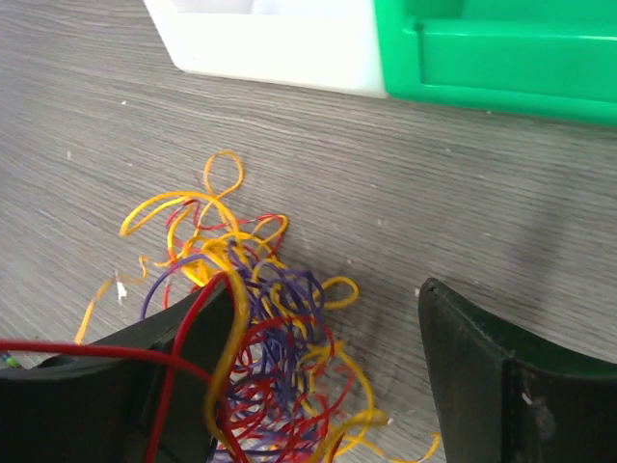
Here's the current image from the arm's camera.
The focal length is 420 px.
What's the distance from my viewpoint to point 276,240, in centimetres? 21.3
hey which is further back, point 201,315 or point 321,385 point 321,385
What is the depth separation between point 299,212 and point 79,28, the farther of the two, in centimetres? 12.5
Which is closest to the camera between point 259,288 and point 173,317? point 173,317
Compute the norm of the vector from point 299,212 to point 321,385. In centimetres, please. 8.3
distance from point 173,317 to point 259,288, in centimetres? 7.5
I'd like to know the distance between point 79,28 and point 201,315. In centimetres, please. 32.1
